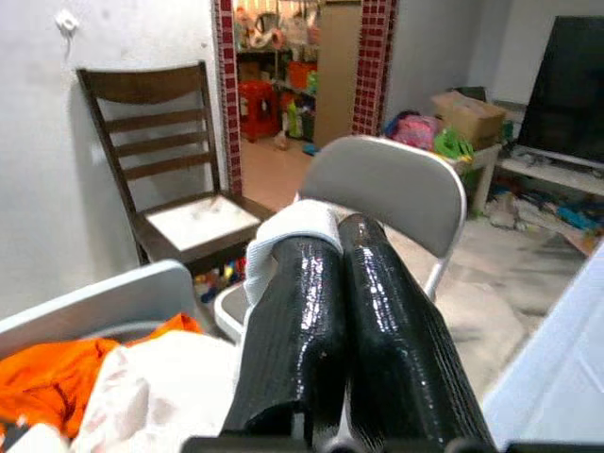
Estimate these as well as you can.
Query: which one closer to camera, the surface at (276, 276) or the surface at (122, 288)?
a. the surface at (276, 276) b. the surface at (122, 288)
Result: a
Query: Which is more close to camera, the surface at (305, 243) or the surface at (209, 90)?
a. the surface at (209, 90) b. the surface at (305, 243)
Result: b
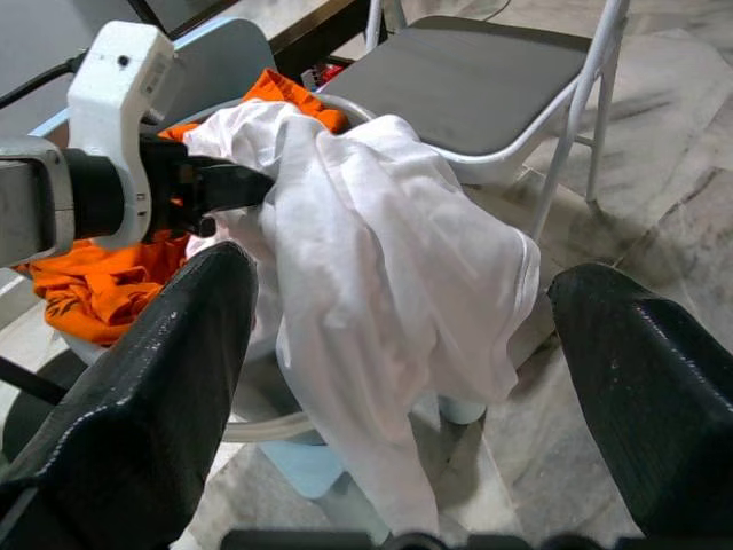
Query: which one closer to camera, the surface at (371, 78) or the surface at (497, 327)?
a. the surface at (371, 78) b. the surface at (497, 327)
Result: b
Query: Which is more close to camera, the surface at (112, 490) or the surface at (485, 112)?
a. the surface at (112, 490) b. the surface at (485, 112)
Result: a
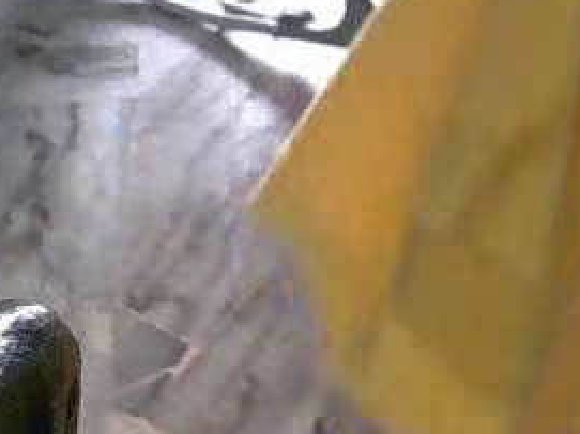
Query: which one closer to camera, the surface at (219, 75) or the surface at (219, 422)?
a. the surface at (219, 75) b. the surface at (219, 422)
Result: b
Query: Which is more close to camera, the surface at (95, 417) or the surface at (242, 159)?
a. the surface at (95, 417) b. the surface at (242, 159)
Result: a
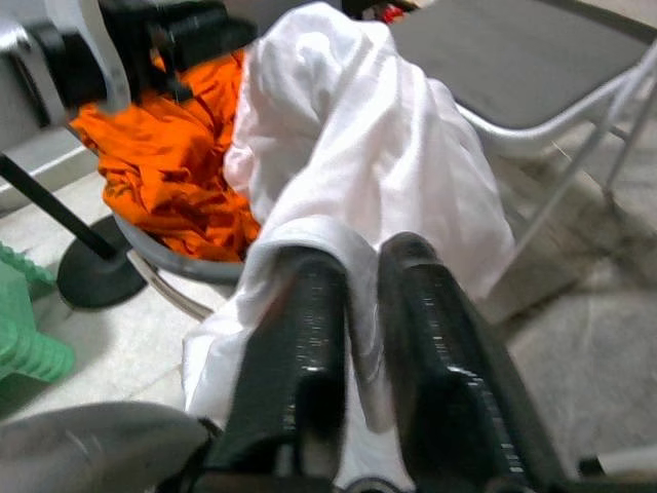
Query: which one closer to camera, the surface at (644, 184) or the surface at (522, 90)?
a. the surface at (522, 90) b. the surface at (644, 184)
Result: a
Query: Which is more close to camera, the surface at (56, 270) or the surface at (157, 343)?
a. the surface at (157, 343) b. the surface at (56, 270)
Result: a
